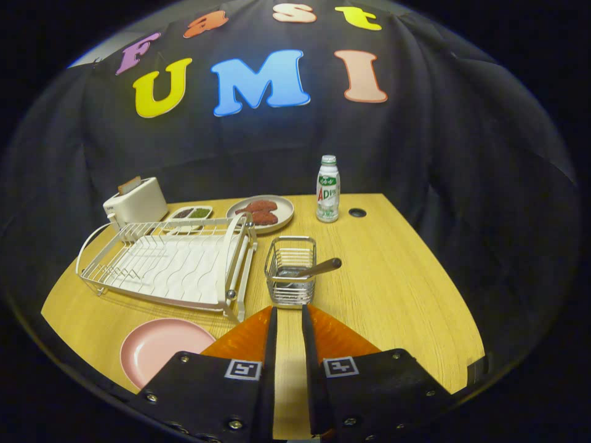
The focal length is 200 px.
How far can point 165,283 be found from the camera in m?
0.337

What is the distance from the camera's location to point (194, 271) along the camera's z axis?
37.6 cm

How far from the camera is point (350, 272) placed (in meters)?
0.372

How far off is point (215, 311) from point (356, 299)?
0.241 metres

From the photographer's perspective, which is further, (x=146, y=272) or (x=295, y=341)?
(x=146, y=272)

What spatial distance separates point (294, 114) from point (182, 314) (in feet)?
2.307

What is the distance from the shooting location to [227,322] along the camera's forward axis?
269 mm

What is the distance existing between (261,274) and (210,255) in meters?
0.138

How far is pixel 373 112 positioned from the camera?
57.8 cm

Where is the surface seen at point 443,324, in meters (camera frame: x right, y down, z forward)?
(0.249, 0.190, 0.221)

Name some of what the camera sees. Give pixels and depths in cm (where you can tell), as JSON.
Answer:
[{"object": "pink plate", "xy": [162, 352], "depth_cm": 19.0}, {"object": "wooden table", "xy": [399, 295], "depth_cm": 30.2}, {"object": "toaster", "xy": [136, 202], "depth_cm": 47.4}, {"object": "dish rack", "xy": [172, 264], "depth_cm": 39.0}, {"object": "wire basket", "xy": [291, 271]}, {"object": "bottle", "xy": [327, 189], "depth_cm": 49.9}]

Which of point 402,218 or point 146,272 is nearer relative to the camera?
point 146,272

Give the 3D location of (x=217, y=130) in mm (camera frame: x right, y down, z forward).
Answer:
(-273, -375, 614)

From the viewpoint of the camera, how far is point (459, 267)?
56.5cm

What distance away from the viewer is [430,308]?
0.852ft

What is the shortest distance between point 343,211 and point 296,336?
0.463 metres

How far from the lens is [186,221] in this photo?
433 mm

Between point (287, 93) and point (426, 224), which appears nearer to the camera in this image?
point (287, 93)
